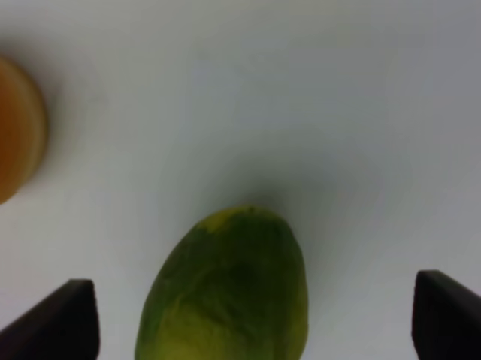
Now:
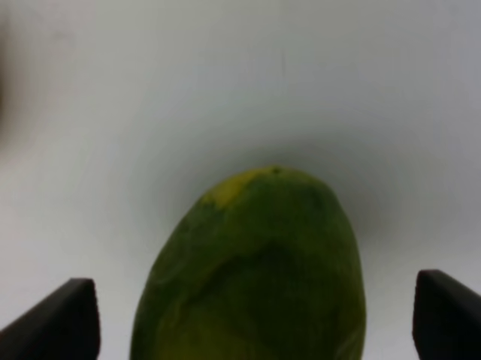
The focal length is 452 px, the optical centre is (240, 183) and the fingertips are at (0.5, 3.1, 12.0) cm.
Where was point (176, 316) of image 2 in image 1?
[176, 306]
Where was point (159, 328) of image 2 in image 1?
[163, 315]
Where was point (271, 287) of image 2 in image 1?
[238, 291]
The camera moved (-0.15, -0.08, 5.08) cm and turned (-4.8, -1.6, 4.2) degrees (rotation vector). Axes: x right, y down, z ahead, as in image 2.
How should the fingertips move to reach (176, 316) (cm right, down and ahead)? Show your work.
Match in image 1: (176, 306)
Lens distortion: small
Corrected for the turn = (176, 306) rotated by (4.8, 1.6, -4.2) degrees = (198, 270)
Shift in y = 270 − 316 = -46 px
Pixels from centre = 270 − 183 = 87 px
Depth = (focal length × move down − pixels from centre × move ahead) ÷ shift = (452 × (-0.08) − 87 × 5.08) ÷ (-46) = (-36.16 − 441.96) ÷ (-46) = -478.12 ÷ (-46) = 10.4 cm
Right of the camera = (x − centre x) × depth ÷ focal length = (176 − 240) × 10.4 ÷ 452 = -1.5 cm
Down from the camera = (y − centre y) × depth ÷ focal length = (316 − 183) × 10.4 ÷ 452 = 3.1 cm
From the fingertips = (right, down, depth) − fingertips = (-1.5, 3.1, 10.4) − (0.5, 3.1, 12.0) = (-2.0, 0.0, -1.6) cm
Is that point where the fingertips would close? yes
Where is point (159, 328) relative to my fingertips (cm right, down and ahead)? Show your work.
Match in image 1: (163, 315)
Lens distortion: small
Corrected for the turn = (163, 315) rotated by (4.8, 1.6, -4.2) degrees = (186, 279)
Shift in y = 279 − 328 = -49 px
Pixels from centre = 279 − 183 = 96 px
Depth = (focal length × move down − pixels from centre × move ahead) ÷ shift = (452 × (-0.08) − 96 × 5.08) ÷ (-49) = (-36.16 − 487.68) ÷ (-49) = -523.84 ÷ (-49) = 10.7 cm
Right of the camera = (x − centre x) × depth ÷ focal length = (159 − 240) × 10.7 ÷ 452 = -1.9 cm
Down from the camera = (y − centre y) × depth ÷ focal length = (328 − 183) × 10.7 ÷ 452 = 3.4 cm
From the fingertips = (right, down, depth) − fingertips = (-1.9, 3.4, 10.7) − (0.5, 3.1, 12.0) = (-2.4, 0.3, -1.3) cm
Is that point where the fingertips would close? maybe
